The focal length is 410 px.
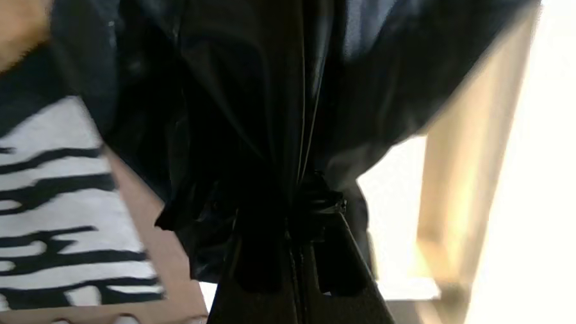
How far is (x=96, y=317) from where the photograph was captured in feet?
3.057

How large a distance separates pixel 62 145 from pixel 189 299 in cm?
43.6

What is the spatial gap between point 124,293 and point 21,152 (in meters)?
0.388

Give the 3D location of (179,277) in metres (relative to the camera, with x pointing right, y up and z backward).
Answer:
(-0.239, -0.252, -0.870)

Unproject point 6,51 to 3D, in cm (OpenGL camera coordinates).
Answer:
(-44.2, 17.4, -61.1)

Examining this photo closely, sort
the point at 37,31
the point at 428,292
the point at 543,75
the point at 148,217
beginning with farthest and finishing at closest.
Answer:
the point at 148,217
the point at 37,31
the point at 428,292
the point at 543,75

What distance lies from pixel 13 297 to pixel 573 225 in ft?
3.543

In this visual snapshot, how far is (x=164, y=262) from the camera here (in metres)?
0.847

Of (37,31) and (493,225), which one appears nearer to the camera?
(493,225)

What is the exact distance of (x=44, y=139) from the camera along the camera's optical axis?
68.9 centimetres

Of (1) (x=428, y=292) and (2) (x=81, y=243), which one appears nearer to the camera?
(1) (x=428, y=292)

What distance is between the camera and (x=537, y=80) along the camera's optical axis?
0.701ft

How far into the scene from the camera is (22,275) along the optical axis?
863 millimetres

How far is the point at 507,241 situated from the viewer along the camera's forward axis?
0.272 m

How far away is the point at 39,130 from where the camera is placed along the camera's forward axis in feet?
2.233

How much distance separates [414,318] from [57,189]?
26.21 inches

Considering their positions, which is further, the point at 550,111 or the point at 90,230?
the point at 90,230

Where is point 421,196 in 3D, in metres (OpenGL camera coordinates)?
(0.127, -0.034, -0.415)

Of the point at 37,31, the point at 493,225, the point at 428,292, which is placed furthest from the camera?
the point at 37,31

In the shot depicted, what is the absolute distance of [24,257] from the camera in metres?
0.833

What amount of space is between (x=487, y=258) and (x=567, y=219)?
0.165 ft

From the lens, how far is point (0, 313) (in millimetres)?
926

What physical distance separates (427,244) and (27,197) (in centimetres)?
72.5
